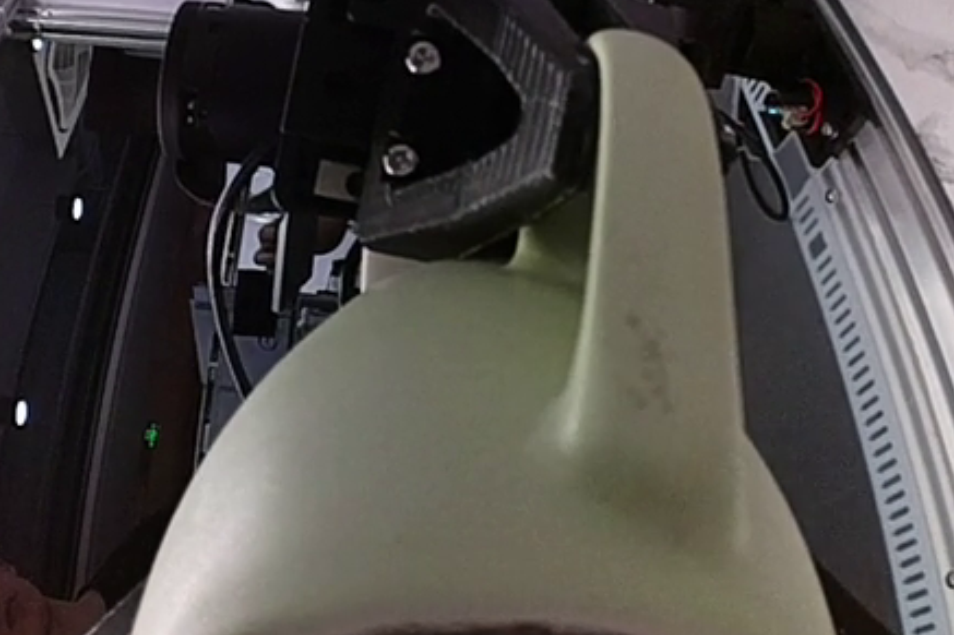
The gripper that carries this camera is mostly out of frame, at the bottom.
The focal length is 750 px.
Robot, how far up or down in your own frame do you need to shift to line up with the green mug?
Up: 46 millimetres
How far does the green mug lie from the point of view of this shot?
50 millimetres
